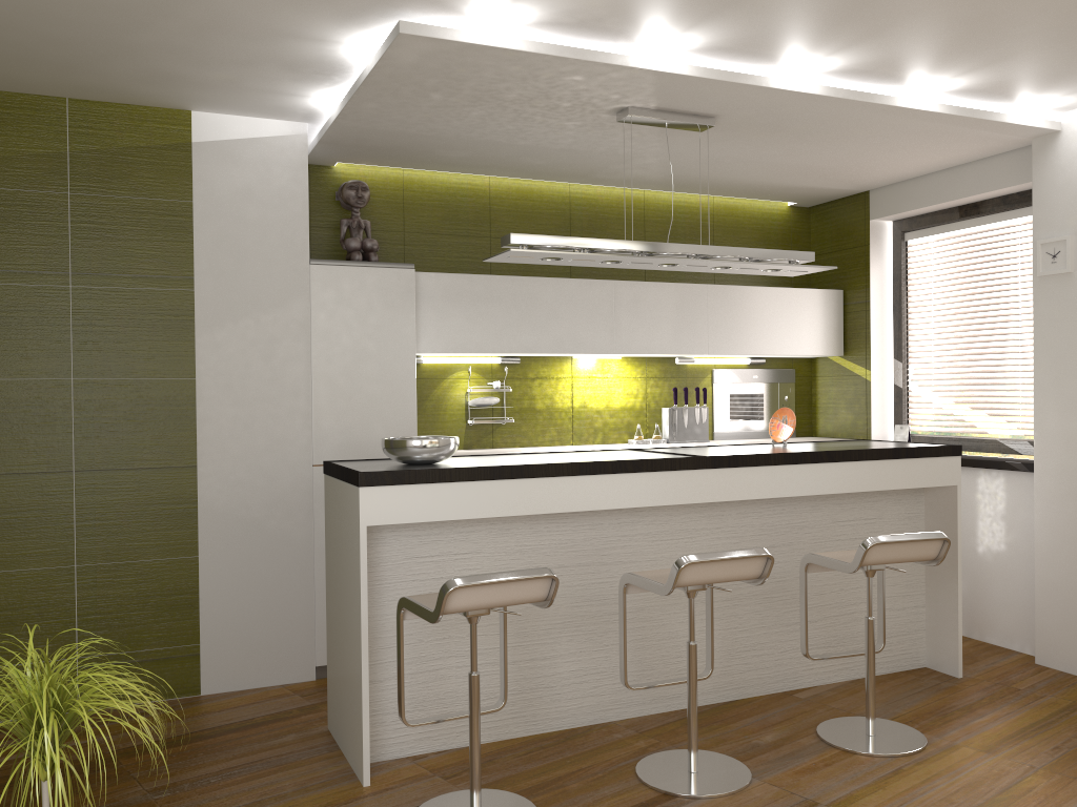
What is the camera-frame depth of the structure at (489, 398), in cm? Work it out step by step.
Edges: (505, 364), (505, 424)
Physical size parallel to the image plane ~ 34.8 cm
Apparent size = 424 - 364 = 60 px
Focal length ~ 930 px
Distance from the camera = focal length * physical size / apparent size = 930 * 34.8 / 60 = 539.4 cm
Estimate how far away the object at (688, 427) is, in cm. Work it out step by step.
Edges: (661, 424), (709, 424)
Physical size parallel to the image plane ~ 29.9 cm
Apparent size = 709 - 661 = 48 px
Distance from the camera = focal length * physical size / apparent size = 930 * 29.9 / 48 = 579.3 cm
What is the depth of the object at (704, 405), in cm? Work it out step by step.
Edges: (704, 386), (705, 421)
Physical size parallel to the image plane ~ 21.9 cm
Apparent size = sqrt((705 - 704)**2 + (421 - 386)**2) = 35 px
Distance from the camera = focal length * physical size / apparent size = 930 * 21.9 / 35 = 581.9 cm
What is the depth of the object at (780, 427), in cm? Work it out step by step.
Edges: (782, 407), (782, 443)
Physical size parallel to the image plane ~ 18.1 cm
Apparent size = 443 - 407 = 36 px
Distance from the camera = focal length * physical size / apparent size = 930 * 18.1 / 36 = 467.6 cm
